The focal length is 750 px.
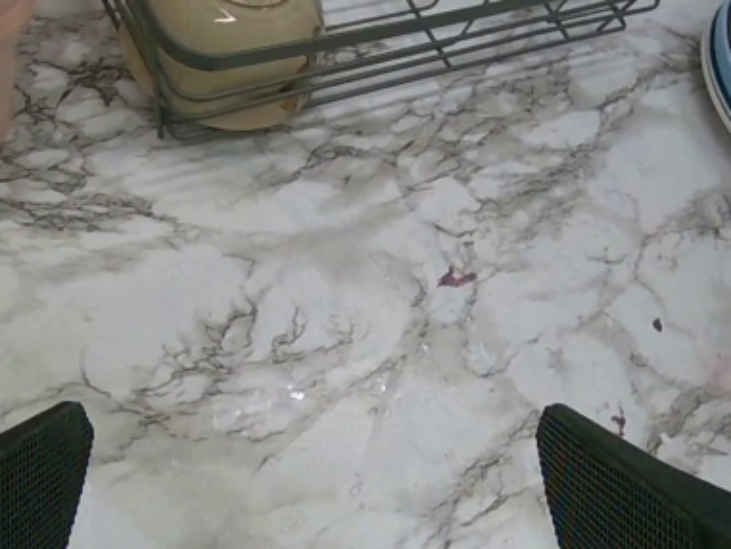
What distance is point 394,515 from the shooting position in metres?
0.384

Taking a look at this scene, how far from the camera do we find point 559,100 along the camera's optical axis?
1.804 feet

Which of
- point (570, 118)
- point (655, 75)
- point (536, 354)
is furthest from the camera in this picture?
point (655, 75)

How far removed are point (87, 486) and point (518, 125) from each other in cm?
36.0

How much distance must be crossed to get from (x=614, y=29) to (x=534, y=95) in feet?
0.371

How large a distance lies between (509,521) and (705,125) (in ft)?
1.192

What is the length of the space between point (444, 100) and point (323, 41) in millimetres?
166

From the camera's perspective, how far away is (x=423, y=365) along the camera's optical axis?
42.5cm

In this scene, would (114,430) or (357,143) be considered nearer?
(114,430)

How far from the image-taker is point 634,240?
20.46 inches

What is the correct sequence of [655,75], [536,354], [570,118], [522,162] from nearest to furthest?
[536,354], [522,162], [570,118], [655,75]

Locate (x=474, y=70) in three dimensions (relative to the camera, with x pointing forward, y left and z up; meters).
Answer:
(0.533, -0.075, 0.141)

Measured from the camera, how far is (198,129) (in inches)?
17.22

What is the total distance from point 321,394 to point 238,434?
50 millimetres

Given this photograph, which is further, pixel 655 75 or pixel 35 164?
pixel 655 75

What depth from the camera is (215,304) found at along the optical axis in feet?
1.305

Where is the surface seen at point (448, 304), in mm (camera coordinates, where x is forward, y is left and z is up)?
(448, -49, -18)

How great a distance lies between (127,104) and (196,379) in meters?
0.165

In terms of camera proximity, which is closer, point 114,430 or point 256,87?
point 114,430

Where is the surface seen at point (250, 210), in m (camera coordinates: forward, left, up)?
(0.427, 0.065, 0.036)

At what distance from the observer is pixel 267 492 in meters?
0.367

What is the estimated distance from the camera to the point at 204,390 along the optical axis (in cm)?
37.7

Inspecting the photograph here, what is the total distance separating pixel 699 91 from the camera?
1.998 ft
